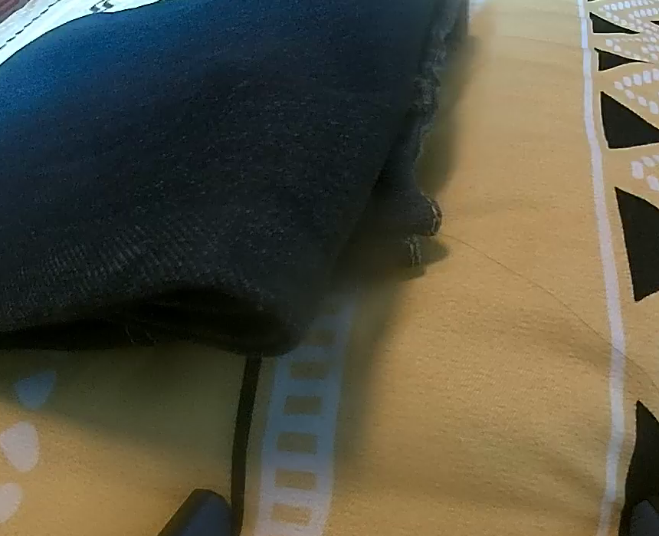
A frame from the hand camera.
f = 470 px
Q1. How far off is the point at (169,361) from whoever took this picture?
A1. around 12.4 centimeters

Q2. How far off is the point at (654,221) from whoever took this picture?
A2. around 12.8 centimeters

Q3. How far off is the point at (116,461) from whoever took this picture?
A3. around 10.8 centimeters

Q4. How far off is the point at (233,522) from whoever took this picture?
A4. around 9.5 centimeters

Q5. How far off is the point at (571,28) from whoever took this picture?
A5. around 23.6 centimeters

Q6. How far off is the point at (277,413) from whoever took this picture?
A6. around 11.0 centimeters

